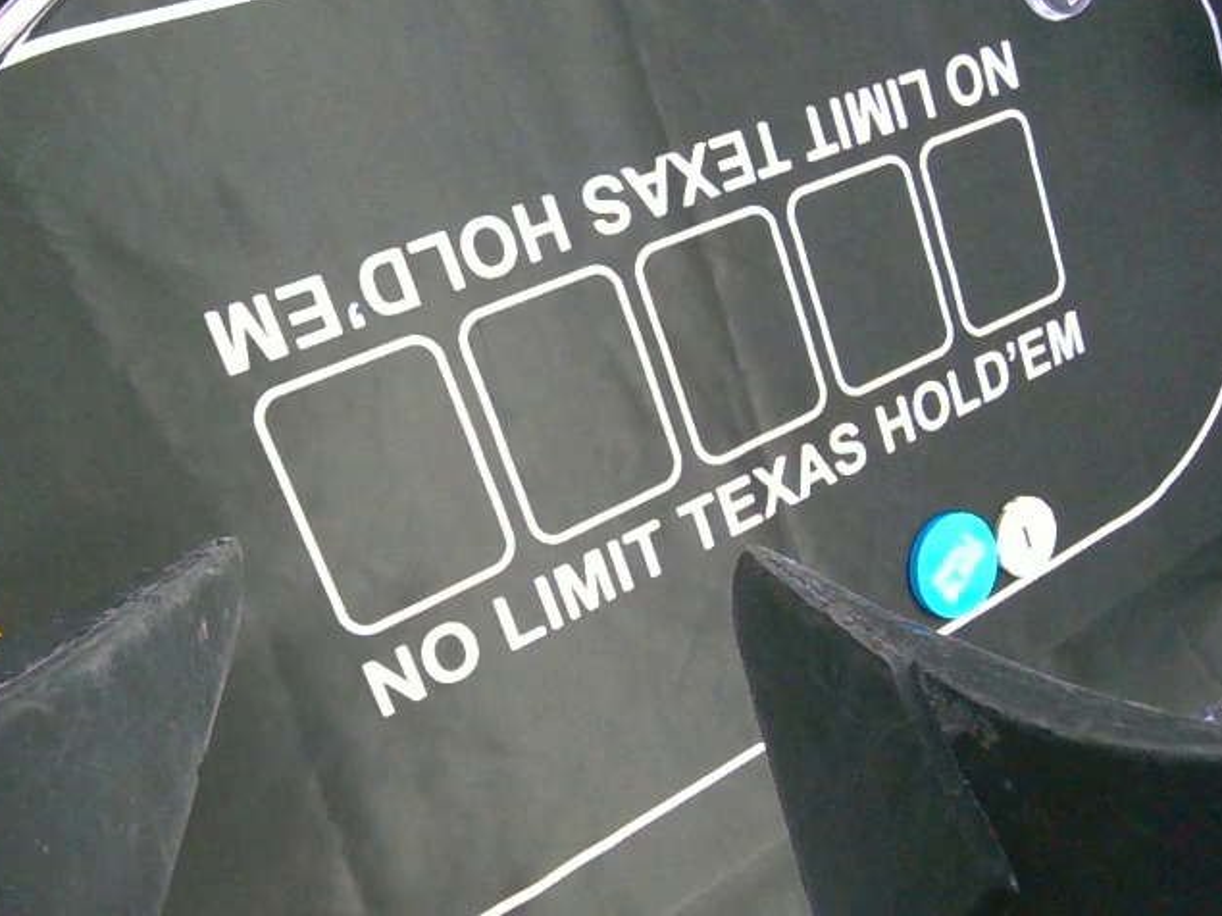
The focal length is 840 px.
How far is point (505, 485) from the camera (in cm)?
31.5
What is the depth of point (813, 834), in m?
0.11
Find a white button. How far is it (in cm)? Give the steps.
Pixel: (1024, 532)
Endpoints: (1026, 497), (1026, 576)
Size in pixels = 576 − 497 = 79 px
Physical size ≈ 3.9 cm
Depth = focal length × physical size / size in pixels = 840 × 3.9 / 79 = 41.5 cm
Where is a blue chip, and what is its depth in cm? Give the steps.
Pixel: (951, 560)
Endpoints: (954, 512), (954, 616)
Size in pixels = 616 − 512 = 104 px
Physical size ≈ 4.9 cm
Depth = focal length × physical size / size in pixels = 840 × 4.9 / 104 = 39.6 cm
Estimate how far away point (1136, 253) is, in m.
0.42
